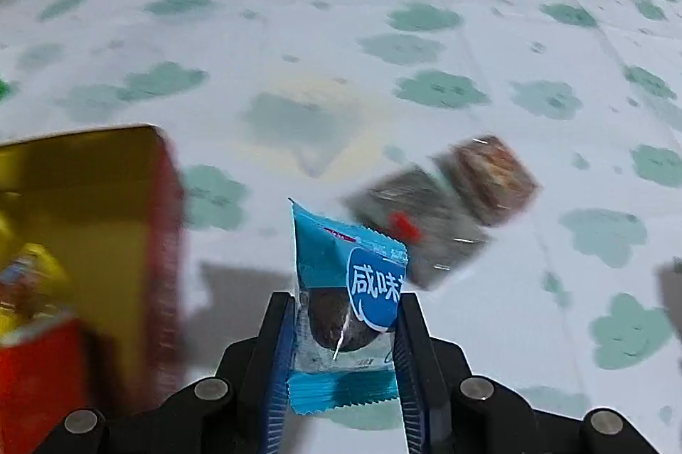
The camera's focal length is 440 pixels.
For someone facing the lens head-on, which arm, left or right, could reach the red packet at (x=40, y=374) without crossing their body?
1. right 2. left
1

Suppose wrapping paper unrolled sideways across the frame reached the blue biscuit packet at (x=353, y=271) first and the red packet at (x=40, y=374) second. Which edge, left or right, did it start at?
1. left 2. right
2

If you cropped rows off the bottom of the photo one at a time, which of the red packet at (x=40, y=374) or the blue biscuit packet at (x=353, y=271) would disappear first?
1. the blue biscuit packet 2. the red packet
2

